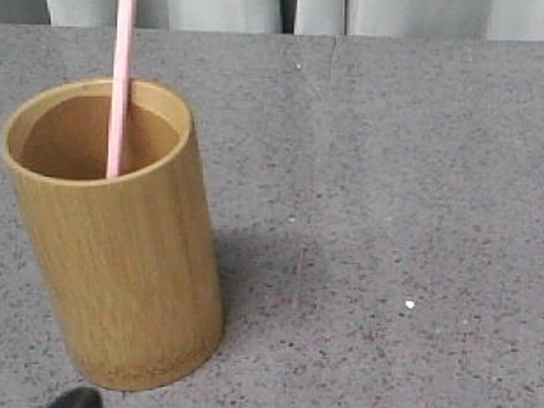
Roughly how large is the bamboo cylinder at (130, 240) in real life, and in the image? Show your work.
Actual size ~ 14.7 cm
Endpoints: (80, 81), (174, 378)
Size in the image = sqrt((174 - 80)**2 + (378 - 81)**2) = 312 px
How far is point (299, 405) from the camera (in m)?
0.415
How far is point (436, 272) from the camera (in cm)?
48.9
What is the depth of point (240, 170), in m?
0.558
